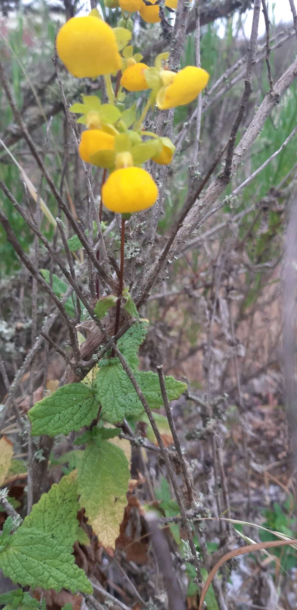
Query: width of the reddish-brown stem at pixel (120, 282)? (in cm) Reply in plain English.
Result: Somewhere near 0.2cm.
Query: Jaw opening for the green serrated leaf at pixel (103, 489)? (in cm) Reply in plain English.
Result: About 2.7cm, judging by the image.
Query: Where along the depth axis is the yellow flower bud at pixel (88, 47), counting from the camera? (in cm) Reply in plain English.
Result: The camera is 15.7cm from the yellow flower bud at pixel (88, 47).
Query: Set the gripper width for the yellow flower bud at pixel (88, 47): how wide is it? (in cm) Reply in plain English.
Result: I'd say 2.5cm.
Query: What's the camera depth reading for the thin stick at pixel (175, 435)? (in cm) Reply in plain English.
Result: I'd estimate 22.3cm.
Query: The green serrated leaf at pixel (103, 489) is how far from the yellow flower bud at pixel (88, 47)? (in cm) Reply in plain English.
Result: Roughly 21.4cm.
